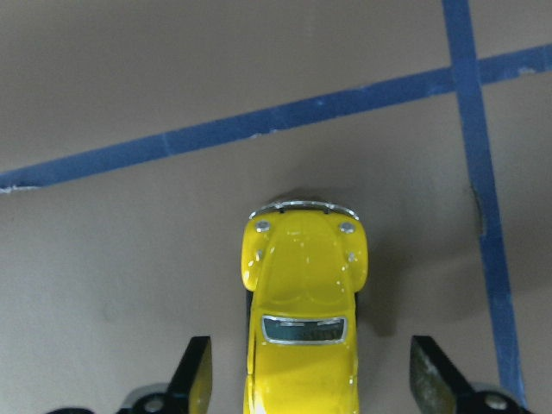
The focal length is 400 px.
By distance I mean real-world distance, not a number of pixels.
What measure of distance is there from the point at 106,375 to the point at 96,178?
0.296 feet

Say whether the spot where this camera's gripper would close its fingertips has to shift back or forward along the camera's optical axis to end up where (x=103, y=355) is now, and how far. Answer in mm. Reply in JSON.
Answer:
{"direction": "forward", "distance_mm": 21}

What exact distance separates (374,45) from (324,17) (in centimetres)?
2.3

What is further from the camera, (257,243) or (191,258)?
(191,258)

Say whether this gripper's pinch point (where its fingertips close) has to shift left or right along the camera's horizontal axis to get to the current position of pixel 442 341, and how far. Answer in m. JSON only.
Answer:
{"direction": "right", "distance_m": 0.060}

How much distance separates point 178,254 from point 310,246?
0.207 ft

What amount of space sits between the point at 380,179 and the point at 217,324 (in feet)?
0.314

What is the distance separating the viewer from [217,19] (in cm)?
16.0

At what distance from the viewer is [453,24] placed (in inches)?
6.23

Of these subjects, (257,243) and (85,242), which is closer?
(257,243)

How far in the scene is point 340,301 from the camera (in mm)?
139

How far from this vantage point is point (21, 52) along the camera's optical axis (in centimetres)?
16.3

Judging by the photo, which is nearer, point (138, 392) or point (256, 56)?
point (256, 56)

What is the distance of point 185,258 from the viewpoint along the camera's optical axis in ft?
0.572

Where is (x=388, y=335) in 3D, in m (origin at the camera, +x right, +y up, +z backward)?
(0.048, -0.058, -0.177)

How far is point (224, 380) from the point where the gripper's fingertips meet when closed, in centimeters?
4.8

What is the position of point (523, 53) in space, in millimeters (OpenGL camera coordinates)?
(98, 62, -159)

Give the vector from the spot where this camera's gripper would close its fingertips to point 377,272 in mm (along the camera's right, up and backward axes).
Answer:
(30, 29, -13)

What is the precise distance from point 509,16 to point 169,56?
0.137 metres

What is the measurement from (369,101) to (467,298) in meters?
0.096

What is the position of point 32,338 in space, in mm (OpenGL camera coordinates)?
(-112, -60, -181)

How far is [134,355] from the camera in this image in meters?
0.181

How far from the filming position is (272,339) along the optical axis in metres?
0.137

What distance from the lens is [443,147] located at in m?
0.165

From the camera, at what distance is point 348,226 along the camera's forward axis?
0.490 feet
